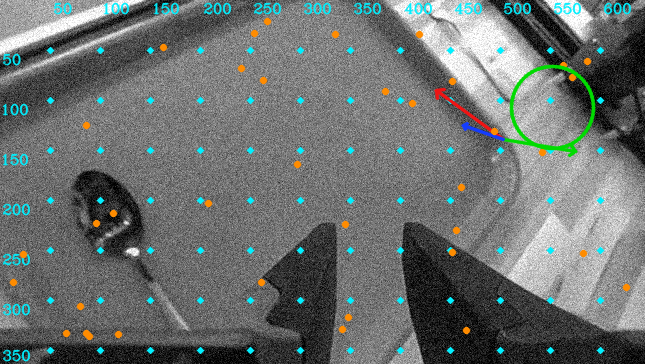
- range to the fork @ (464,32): 0.57 m
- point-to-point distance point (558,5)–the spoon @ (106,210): 0.70 m
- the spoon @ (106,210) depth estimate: 0.31 m
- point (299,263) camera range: 0.08 m
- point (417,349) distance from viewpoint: 0.38 m
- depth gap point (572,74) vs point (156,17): 0.20 m
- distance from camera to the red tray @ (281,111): 0.42 m
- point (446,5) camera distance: 0.57 m
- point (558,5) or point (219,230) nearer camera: point (219,230)
